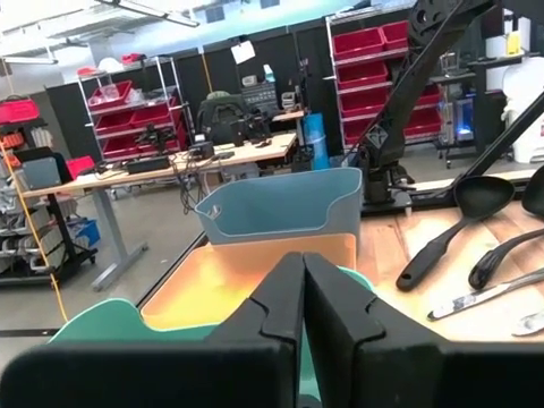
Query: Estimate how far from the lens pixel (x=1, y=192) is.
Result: 245 cm from the camera.
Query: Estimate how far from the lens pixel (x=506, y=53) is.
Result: 328 cm from the camera.
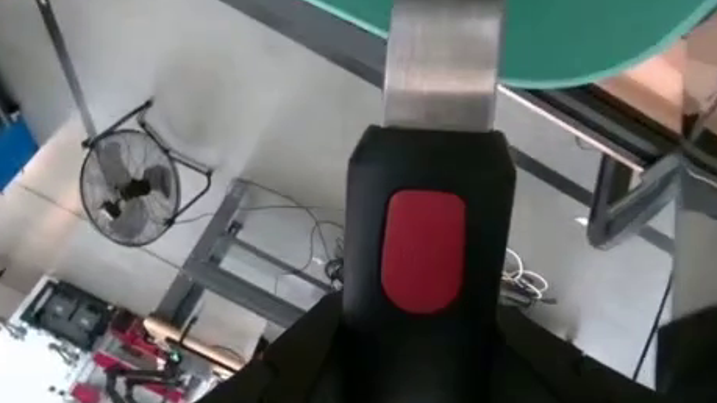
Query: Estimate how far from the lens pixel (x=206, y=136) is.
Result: 238 cm from the camera.
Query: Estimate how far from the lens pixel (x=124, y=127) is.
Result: 238 cm from the camera.
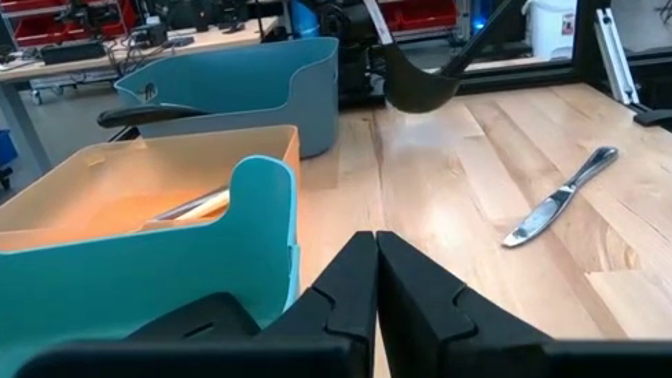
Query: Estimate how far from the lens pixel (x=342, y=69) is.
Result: 69 cm from the camera.
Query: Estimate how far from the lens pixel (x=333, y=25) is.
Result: 65 cm from the camera.
